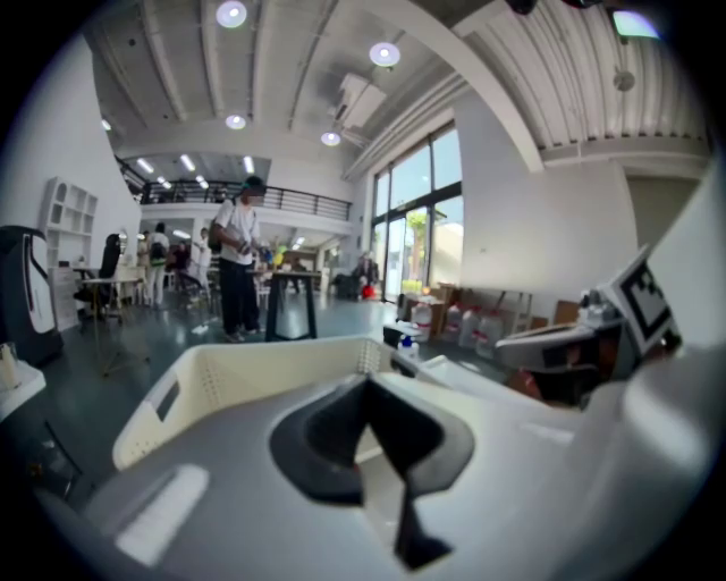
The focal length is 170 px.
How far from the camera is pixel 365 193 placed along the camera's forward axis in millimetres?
5177

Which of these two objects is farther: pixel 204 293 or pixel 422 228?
pixel 422 228

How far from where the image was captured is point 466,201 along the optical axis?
232.0 cm

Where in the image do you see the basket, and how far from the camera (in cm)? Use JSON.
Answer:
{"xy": [226, 381], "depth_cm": 23.4}

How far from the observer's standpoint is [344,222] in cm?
585.3

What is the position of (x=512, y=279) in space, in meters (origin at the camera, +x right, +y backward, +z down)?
(1.920, -1.810, -0.155)

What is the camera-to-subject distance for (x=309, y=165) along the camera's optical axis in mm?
5084

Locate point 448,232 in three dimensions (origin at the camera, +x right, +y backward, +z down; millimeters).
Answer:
(1622, -2996, -1149)

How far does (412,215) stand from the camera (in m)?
3.832

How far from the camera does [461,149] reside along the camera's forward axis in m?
2.247

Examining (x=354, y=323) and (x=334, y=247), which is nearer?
(x=354, y=323)

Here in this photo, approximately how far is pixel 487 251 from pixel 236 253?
3.052 m

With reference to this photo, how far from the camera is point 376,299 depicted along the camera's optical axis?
16.281 feet

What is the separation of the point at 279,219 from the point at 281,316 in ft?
11.999

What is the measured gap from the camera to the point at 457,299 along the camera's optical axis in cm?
236.3

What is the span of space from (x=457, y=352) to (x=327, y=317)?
2.048 metres

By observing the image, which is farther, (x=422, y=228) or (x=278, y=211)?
(x=278, y=211)

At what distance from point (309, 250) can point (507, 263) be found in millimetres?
6820
